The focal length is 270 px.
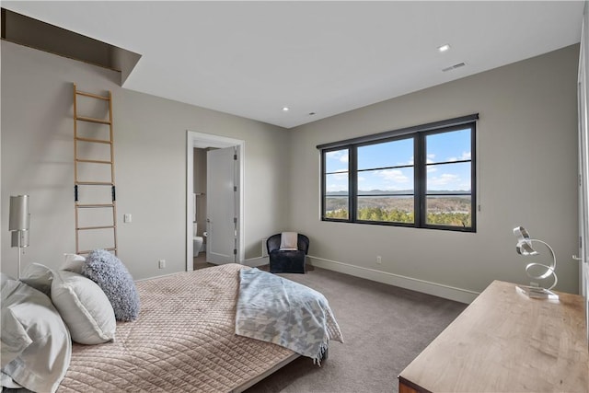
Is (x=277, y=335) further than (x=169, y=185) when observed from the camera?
No

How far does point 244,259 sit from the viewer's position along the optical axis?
193 inches

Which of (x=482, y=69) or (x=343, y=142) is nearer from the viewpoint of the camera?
(x=482, y=69)

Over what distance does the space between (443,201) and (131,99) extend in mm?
4456

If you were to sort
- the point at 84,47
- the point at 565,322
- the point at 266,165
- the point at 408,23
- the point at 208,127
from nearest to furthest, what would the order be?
the point at 565,322
the point at 408,23
the point at 84,47
the point at 208,127
the point at 266,165

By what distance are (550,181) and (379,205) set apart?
203 cm

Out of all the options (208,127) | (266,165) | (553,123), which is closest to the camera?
(553,123)

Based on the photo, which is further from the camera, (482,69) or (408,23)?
(482,69)

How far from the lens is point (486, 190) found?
317 centimetres

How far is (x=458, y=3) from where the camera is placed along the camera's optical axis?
2039mm

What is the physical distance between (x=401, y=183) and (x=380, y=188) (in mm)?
362

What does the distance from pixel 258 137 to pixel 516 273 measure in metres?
4.33

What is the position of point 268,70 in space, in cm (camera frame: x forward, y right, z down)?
(309, -30, -146)

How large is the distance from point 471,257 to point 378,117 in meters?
2.36

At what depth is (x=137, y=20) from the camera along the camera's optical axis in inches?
87.7

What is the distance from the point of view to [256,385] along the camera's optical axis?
1879mm

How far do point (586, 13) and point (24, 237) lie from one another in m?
4.18

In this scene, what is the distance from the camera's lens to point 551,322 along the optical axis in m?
1.40

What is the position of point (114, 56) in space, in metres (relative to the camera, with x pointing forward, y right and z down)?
(3.38, -2.28, -1.77)

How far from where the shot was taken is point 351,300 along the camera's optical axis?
3.40m

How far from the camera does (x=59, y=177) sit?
3.16 meters

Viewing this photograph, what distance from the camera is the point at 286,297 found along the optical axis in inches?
80.6

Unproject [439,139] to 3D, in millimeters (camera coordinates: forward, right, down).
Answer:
(3635, 1969, -775)
